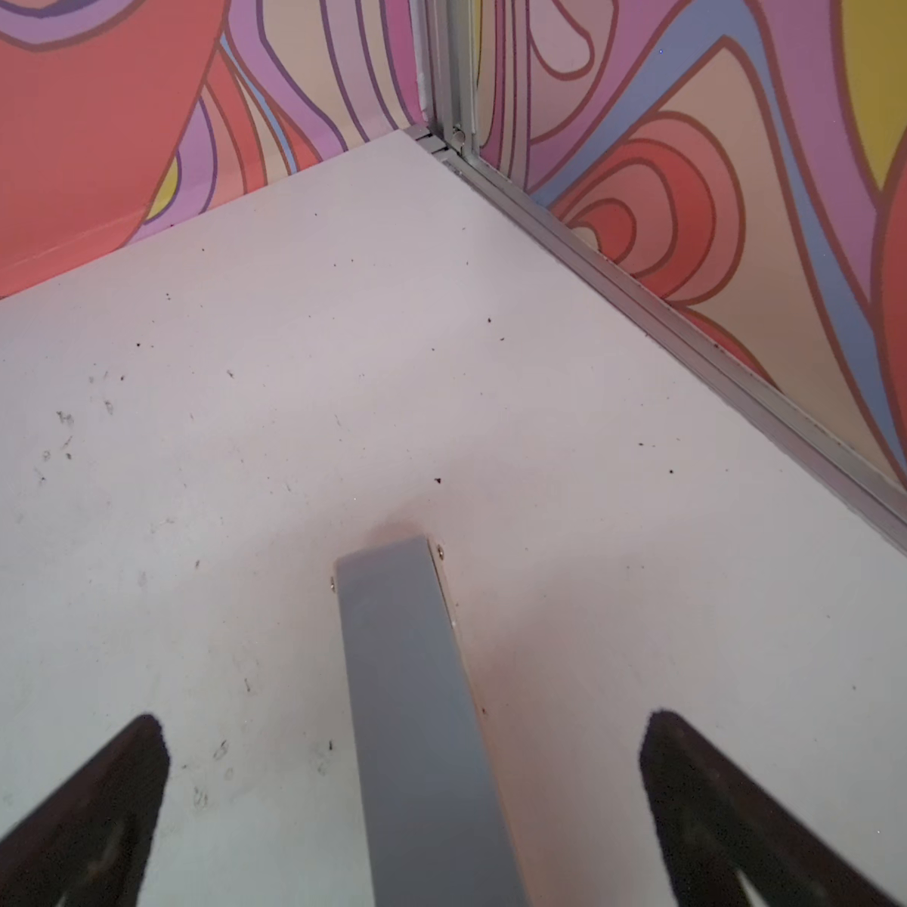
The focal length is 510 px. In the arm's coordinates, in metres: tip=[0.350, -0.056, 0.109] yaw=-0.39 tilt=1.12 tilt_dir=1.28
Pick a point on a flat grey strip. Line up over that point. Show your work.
Flat grey strip: pixel (411, 667)
Going straight down, the gripper lands at: (420, 767)
Error right in the picture ≈ -0.003 m
Error up in the picture ≈ 0.023 m
Picture right, in the arm's axes = (cos(yaw), sin(yaw)) = (cos(-0.39), sin(-0.39)) = (0.925, -0.380)
Picture up, in the arm's axes = (-sin(yaw), cos(yaw)) = (0.380, 0.925)
Move = error right · picture right + error up · picture up = -0.003 · (0.925, -0.380) + 0.023 · (0.380, 0.925) = (0.006, 0.022) m
Goal = tip + move = (0.350, -0.056) + (0.006, 0.022) = (0.356, -0.034) m
Distance to move = √(0.006² + 0.022²) = 0.023 m
Lined up before moving (within 0.02 m)? 0.023 ≥ 0.02, so no
